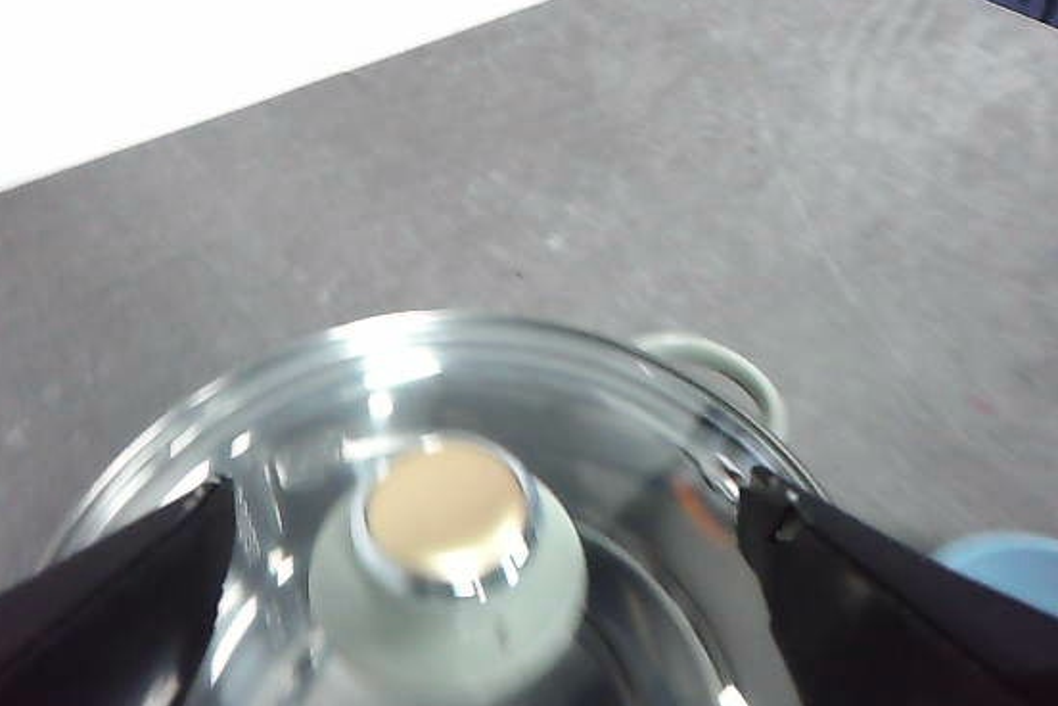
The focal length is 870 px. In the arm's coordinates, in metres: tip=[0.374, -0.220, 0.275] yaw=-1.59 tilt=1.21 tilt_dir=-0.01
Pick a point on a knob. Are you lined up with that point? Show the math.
Knob: pixel (449, 563)
Where the gripper would land, going straight down: below the picture
Offset right in the picture ~ -0.011 m
Offset up in the picture ~ 0.031 m
Picture right, in the arm's axes = (cos(yaw), sin(yaw)) = (cos(-1.59), sin(-1.59)) = (-0.019, -1.000)
Picture up, in the arm's axes = (-sin(yaw), cos(yaw)) = (1.000, -0.019)
Move = offset right * picture right + offset up * picture up = -0.011 * (-0.019, -1.000) + 0.031 * (1.000, -0.019) = (0.031, 0.010) m
Target = tip + move = (0.374, -0.220) + (0.031, 0.010) = (0.405, -0.210) m
Distance to move = sqrt(0.031**2 + 0.010**2) = 0.033 m
Lined up (within 0.02 m)? 0.033 >= 0.02, so no
